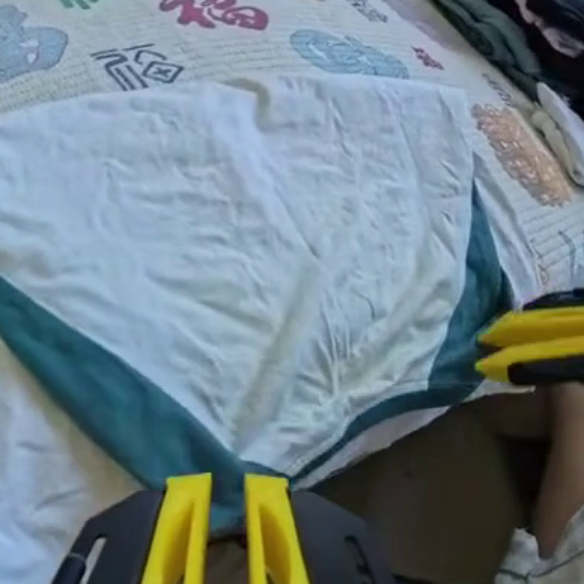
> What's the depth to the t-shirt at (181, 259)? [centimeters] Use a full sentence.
The depth of the t-shirt at (181, 259) is 28.6cm.
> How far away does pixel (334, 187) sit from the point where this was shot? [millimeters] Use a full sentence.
In this image, the depth of pixel (334, 187) is roughly 392mm.
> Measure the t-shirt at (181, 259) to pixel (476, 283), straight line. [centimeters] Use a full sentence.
A string stretched from the t-shirt at (181, 259) to pixel (476, 283) would measure 29.4cm.
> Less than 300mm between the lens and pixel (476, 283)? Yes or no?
No
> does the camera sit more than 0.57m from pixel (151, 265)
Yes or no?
No
